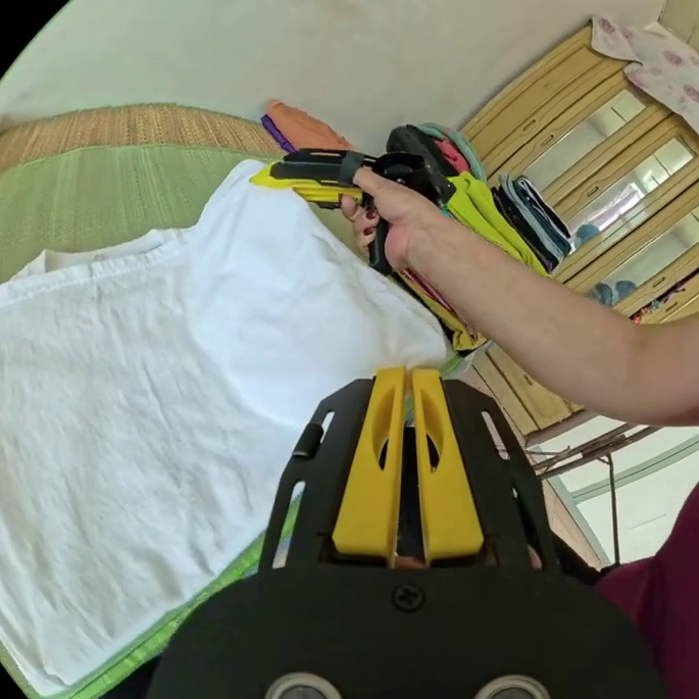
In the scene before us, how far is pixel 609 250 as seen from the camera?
1275mm

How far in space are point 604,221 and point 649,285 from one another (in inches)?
20.08

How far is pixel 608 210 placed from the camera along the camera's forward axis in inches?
48.39

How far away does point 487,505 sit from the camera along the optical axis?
60mm

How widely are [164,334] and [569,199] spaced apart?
2159 millimetres

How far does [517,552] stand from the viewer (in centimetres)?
4.7

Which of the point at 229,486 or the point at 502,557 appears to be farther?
the point at 229,486

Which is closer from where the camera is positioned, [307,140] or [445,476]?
[445,476]

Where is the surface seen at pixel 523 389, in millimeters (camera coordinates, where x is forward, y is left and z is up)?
(1954, -1362, -297)

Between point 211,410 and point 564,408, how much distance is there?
2278 millimetres

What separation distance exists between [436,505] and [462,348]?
2.290 ft

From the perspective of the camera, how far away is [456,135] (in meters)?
1.261

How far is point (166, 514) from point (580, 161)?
7.775 feet

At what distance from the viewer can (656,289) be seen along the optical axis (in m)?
1.088

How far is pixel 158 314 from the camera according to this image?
35.5 cm

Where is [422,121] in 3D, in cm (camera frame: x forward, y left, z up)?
(147.0, -38.4, 146.1)

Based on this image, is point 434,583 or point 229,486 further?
point 229,486

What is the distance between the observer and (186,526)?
234 millimetres

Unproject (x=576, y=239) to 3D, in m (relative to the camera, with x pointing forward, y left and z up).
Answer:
(1.416, -1.430, 0.776)

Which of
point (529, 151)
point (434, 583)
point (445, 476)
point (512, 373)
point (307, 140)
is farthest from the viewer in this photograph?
point (512, 373)

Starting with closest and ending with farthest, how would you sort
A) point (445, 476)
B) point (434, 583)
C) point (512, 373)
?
point (434, 583) < point (445, 476) < point (512, 373)

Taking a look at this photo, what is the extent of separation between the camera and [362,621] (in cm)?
3.8

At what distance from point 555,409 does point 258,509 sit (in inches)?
90.52
